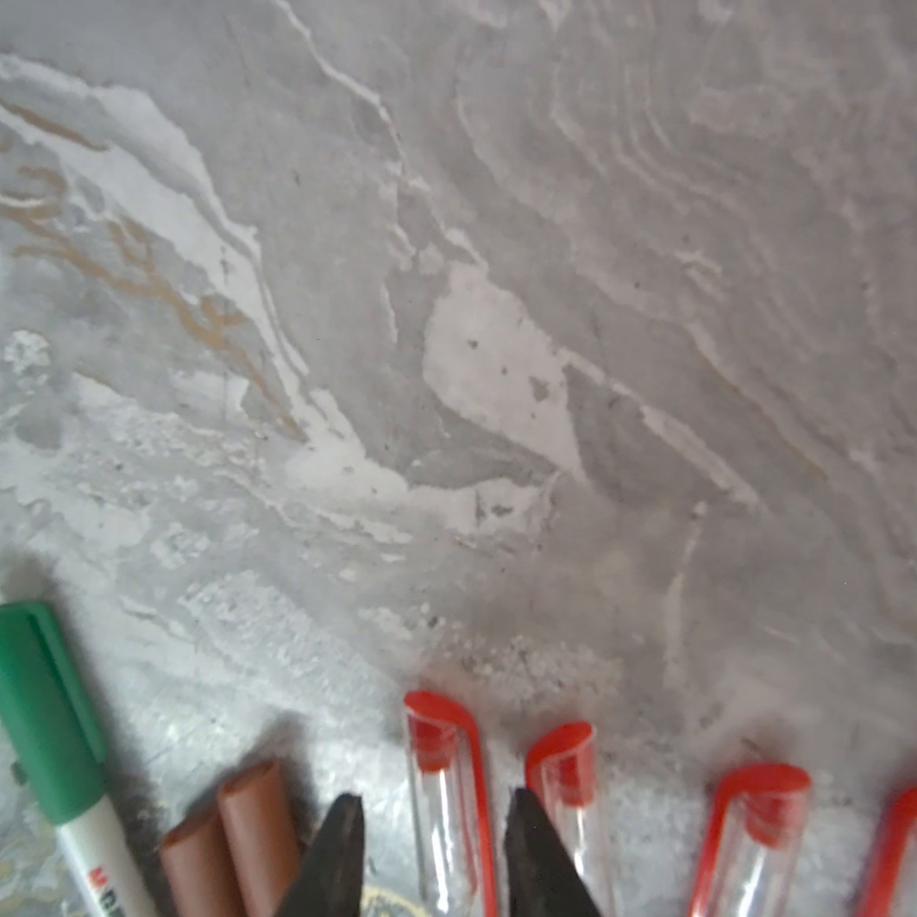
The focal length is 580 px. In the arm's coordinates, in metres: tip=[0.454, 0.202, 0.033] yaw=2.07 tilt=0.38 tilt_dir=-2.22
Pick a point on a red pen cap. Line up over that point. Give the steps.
Red pen cap: pixel (445, 847)
Spot straight below the gripper: (437, 777)
Error right in the picture ≈ 0.002 m
Error up in the picture ≈ -0.015 m
Picture right, in the arm's axes = (cos(yaw), sin(yaw)) = (cos(2.07), sin(2.07)) = (-0.479, 0.878)
Picture up, in the arm's axes = (-sin(yaw), cos(yaw)) = (-0.878, -0.479)
Move = error right * picture right + error up * picture up = 0.002 * (-0.479, 0.878) + (-0.015) * (-0.878, -0.479) = (0.012, 0.009) m
Target = tip + move = (0.454, 0.202) + (0.012, 0.009) = (0.466, 0.211) m
Distance to move = sqrt(0.012^2 + 0.009^2) = 0.015 m
Already lined up (within 0.02 m)? 0.015 < 0.02, so yes
